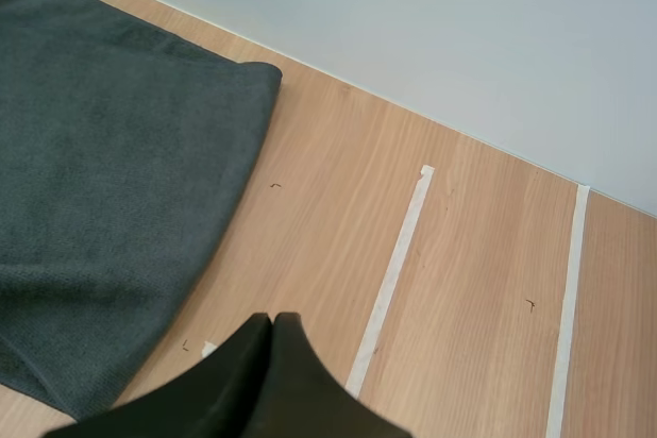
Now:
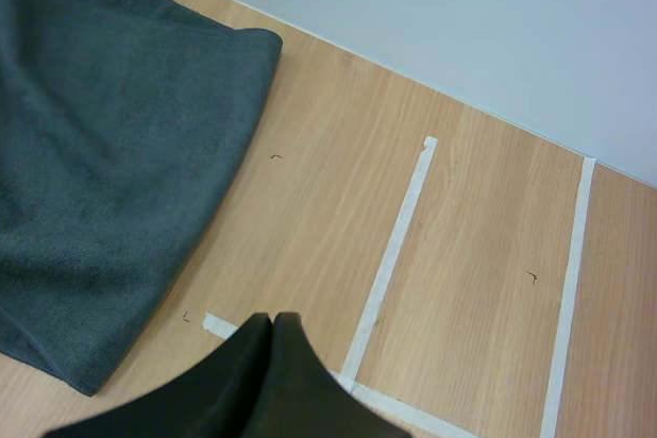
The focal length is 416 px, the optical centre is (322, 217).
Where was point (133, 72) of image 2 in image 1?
[137, 104]
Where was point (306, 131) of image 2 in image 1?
[306, 160]
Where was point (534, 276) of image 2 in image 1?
[532, 304]
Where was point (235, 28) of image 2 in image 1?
[237, 61]
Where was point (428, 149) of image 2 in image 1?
[425, 177]
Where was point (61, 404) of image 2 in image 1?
hidden
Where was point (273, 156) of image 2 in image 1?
[273, 185]
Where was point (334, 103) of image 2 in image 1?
[333, 133]
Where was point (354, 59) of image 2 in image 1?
[352, 90]
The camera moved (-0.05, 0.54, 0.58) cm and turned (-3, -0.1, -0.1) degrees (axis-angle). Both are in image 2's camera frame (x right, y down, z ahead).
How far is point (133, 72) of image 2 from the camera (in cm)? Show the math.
Match in image 1: (137, 104)
Lens distortion: small
With the camera's turn undone = (137, 104) rotated by (3, 0.1, 0.1) degrees = (135, 80)
Disparity in y = 80 - 72 = 8 px, too small to triangulate
Depth by eye: about 37.7 cm
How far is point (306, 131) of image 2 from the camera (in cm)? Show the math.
Match in image 1: (306, 160)
Lens distortion: small
With the camera's turn undone = (306, 160) rotated by (3, 0.1, 0.1) degrees = (307, 138)
Disparity in y = 138 - 131 = 7 px, too small to triangulate
Depth by eye: about 38.8 cm
